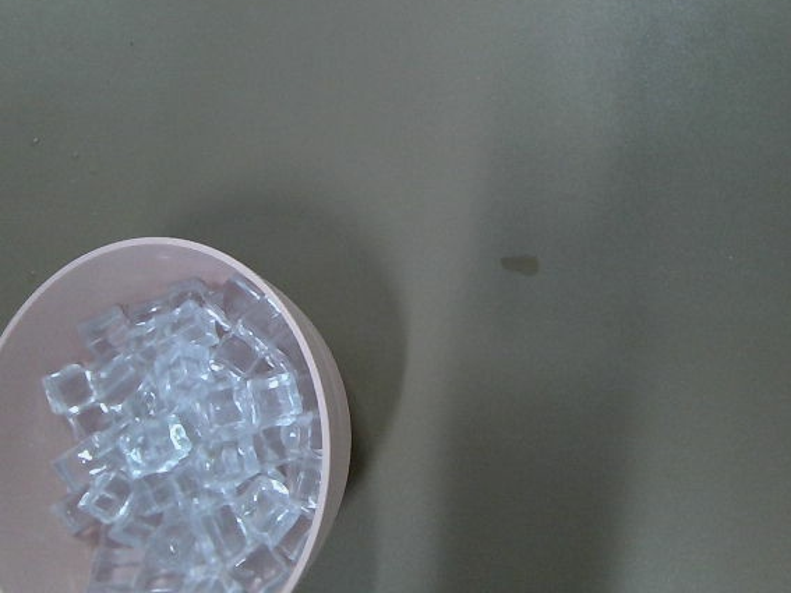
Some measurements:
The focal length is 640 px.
Q: What distance separates the ice seen at <66, 387> from the camera (cm)?
A: 35.8
Q: Planning a pinch grasp on the ice seen at <66, 387>: how wide is it (cm)?
A: 2.4
